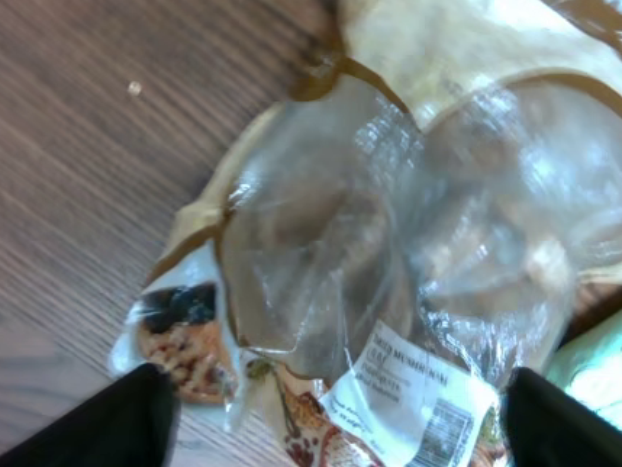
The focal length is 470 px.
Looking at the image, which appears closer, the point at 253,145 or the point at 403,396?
the point at 403,396

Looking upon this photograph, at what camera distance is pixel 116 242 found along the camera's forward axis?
0.570 feet

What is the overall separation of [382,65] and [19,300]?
157 millimetres

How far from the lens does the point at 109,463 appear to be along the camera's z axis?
0.077 meters

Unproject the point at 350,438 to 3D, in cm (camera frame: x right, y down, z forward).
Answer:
(0.9, 4.9, 11.3)

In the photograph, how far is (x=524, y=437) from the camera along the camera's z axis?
0.278 ft

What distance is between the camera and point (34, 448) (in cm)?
6.4

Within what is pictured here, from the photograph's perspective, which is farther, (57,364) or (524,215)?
(57,364)

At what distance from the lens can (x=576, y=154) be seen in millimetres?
146

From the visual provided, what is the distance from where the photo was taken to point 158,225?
0.561ft

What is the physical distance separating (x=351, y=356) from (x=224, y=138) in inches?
3.51

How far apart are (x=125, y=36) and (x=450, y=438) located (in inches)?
6.06

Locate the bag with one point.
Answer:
(448, 238)

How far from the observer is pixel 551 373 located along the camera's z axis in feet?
0.520

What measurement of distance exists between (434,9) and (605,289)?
11.6 cm

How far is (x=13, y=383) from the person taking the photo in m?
0.191

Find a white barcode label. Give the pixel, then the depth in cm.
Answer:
(426, 399), 11.0 cm

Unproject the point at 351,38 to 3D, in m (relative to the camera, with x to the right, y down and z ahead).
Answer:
(0.013, -0.062, 0.148)

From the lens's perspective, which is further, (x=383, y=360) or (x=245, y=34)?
(x=245, y=34)
